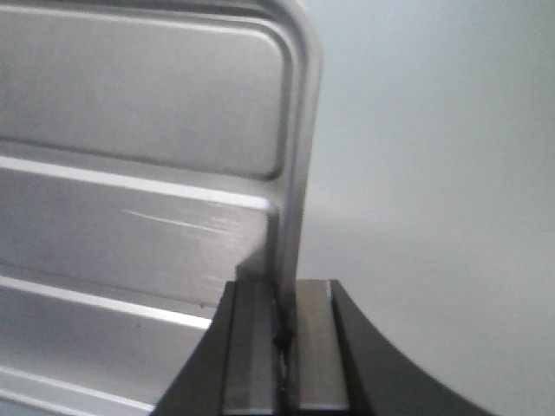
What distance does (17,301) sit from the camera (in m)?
0.14

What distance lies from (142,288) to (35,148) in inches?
1.99

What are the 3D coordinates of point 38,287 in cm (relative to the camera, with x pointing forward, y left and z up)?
(14.1, 7.8, -3.0)

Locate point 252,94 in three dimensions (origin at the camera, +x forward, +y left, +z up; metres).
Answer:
(0.096, 0.006, 0.022)

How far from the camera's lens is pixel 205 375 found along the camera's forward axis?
7.4 cm

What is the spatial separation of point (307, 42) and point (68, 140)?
6.6 centimetres

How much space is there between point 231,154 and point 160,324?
0.222 feet

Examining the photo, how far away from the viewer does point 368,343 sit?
0.261 feet

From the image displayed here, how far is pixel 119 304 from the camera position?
0.14 m

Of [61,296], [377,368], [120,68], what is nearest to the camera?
[377,368]

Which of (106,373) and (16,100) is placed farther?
(106,373)

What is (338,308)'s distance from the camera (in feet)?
0.31

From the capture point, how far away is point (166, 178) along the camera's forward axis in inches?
4.35

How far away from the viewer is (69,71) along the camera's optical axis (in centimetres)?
10.2

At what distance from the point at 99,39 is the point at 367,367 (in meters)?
0.09

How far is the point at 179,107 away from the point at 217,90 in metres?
0.01

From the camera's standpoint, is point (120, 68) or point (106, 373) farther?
point (106, 373)

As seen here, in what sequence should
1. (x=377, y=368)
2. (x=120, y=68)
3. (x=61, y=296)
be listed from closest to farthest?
(x=377, y=368)
(x=120, y=68)
(x=61, y=296)

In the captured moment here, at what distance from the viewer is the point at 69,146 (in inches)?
4.37

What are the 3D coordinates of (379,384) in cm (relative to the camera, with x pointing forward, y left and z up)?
(6.7, -1.6, -2.9)

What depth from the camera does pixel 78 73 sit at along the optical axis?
102 millimetres

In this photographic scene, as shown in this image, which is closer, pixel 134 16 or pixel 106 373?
pixel 134 16

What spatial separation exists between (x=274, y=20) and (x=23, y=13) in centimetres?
6.0
